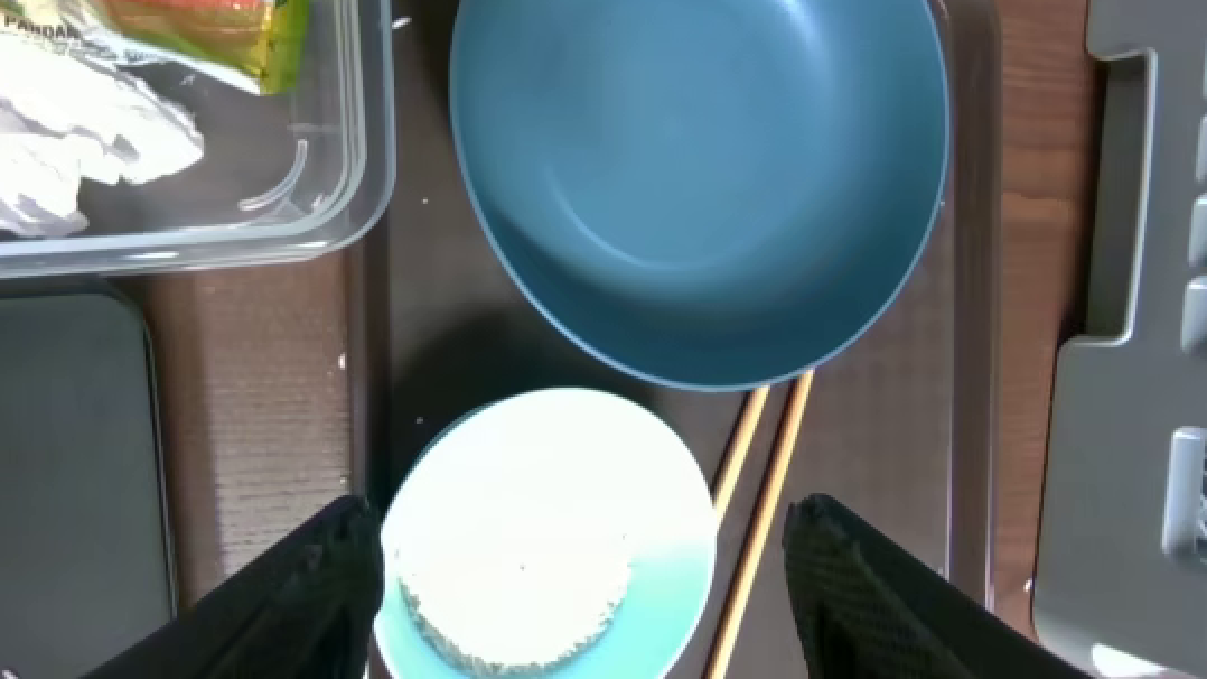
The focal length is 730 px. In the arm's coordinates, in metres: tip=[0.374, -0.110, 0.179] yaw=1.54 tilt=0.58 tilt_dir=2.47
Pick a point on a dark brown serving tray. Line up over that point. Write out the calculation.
Dark brown serving tray: pixel (455, 346)
Spot straight below the gripper: (392, 367)
Offset right in the image ≈ 0.024 m
Offset up in the image ≈ 0.008 m
Image right, in the arm's axes = (cos(yaw), sin(yaw)) = (cos(1.54), sin(1.54)) = (0.031, 1.000)
Image up, in the arm's axes = (-sin(yaw), cos(yaw)) = (-1.000, 0.031)
Move = offset right × image right + offset up × image up = 0.024 × (0.031, 1.000) + 0.008 × (-1.000, 0.031) = (-0.007, 0.024) m
Target = tip + move = (0.374, -0.110) + (-0.007, 0.024) = (0.367, -0.086) m
Length of the move = √((-0.007)² + 0.024²) = 0.025 m
Lined up before the move (within 0.02 m)? 0.025 ≥ 0.02, so no
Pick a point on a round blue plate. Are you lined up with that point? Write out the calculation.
Round blue plate: pixel (699, 110)
Spot straight below the gripper: (392, 367)
Offset right in the image ≈ 0.124 m
Offset up in the image ≈ 0.104 m
Image right, in the arm's axes = (cos(yaw), sin(yaw)) = (cos(1.54), sin(1.54)) = (0.031, 1.000)
Image up, in the arm's axes = (-sin(yaw), cos(yaw)) = (-1.000, 0.031)
Move = offset right × image right + offset up × image up = 0.124 × (0.031, 1.000) + 0.104 × (-1.000, 0.031) = (-0.100, 0.127) m
Target = tip + move = (0.374, -0.110) + (-0.100, 0.127) = (0.274, 0.017) m
Length of the move = √((-0.100)² + 0.127²) = 0.162 m
Lined up (within 0.02 m)? 0.162 ≥ 0.02, so no
